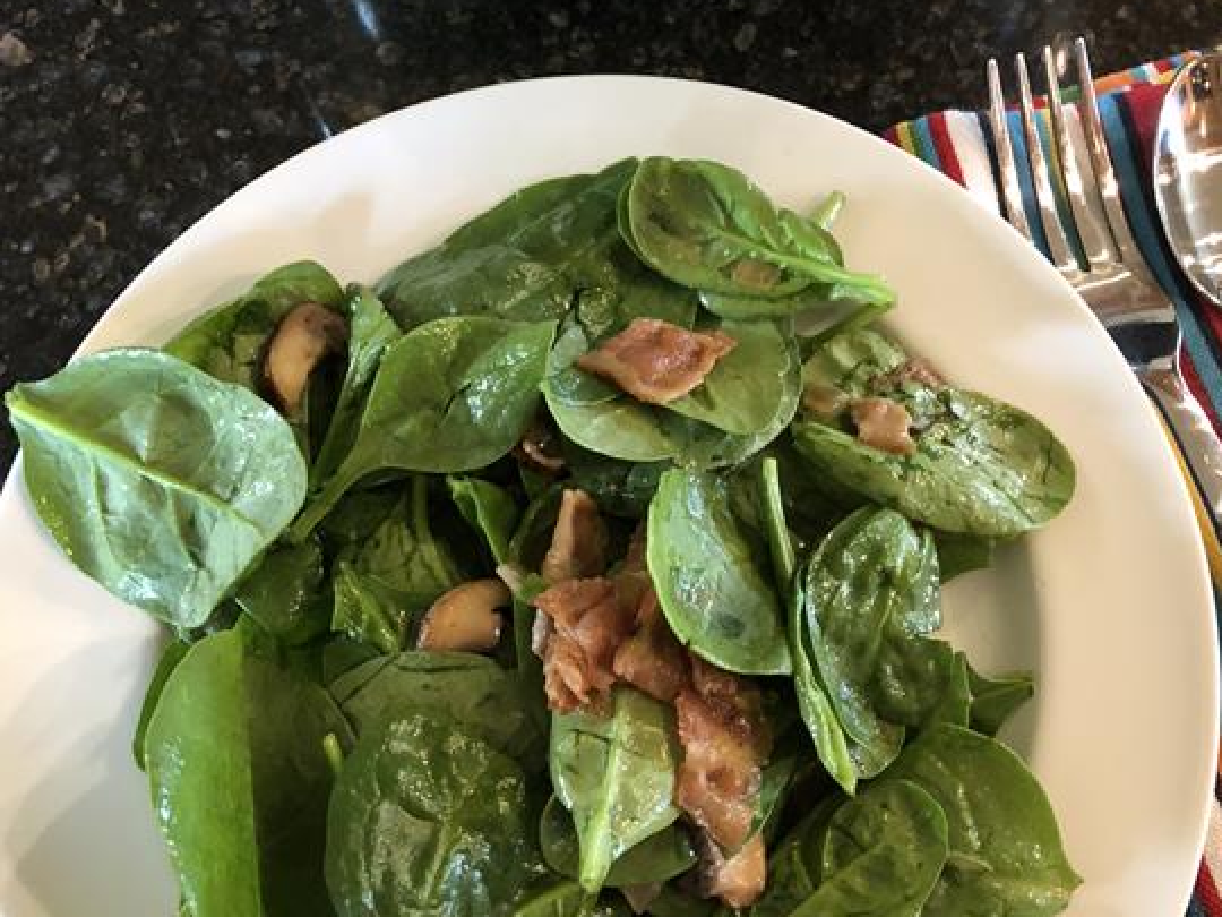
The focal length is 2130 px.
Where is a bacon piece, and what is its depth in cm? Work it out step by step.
Location: (720, 752)
Opposite edges: (713, 666), (727, 852)
Size in pixels = sqrt((727 - 713)**2 + (852 - 666)**2) = 187 px
True size ~ 3.9 cm
Depth = focal length * true size / size in pixels = 2130 * 3.9 / 187 = 44.4 cm
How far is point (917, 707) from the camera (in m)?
0.456
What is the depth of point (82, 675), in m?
0.465
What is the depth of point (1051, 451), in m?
0.489
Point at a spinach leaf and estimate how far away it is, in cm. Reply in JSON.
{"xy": [410, 879], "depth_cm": 42.1}
